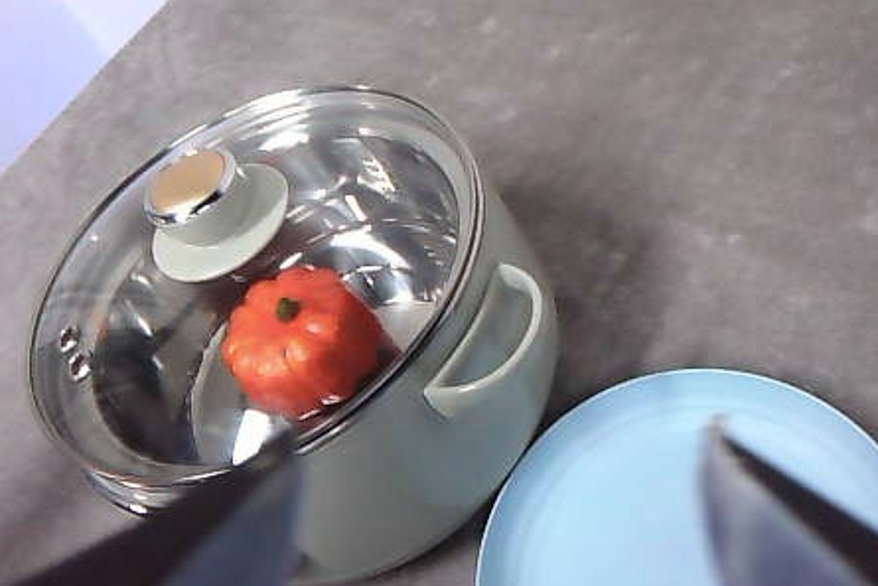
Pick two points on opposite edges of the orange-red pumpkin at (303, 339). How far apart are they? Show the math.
Real size: about 7.4 cm
Endpoints: (246, 393), (352, 293)
Size in pixels = sqrt((352 - 246)^2 + (393 - 293)^2) = 146 px
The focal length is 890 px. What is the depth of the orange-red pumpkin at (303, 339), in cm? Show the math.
Distance = focal length * real size / size in pixels = 890 * 7.4 / 146 = 45.1 cm
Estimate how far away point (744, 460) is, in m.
0.120
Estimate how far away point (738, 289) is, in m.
0.497
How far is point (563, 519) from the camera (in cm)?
44.5
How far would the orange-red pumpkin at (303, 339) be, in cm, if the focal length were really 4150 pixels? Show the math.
Distance = focal length * real size / size in pixels = 4150 * 7.4 / 146 = 210.3 cm
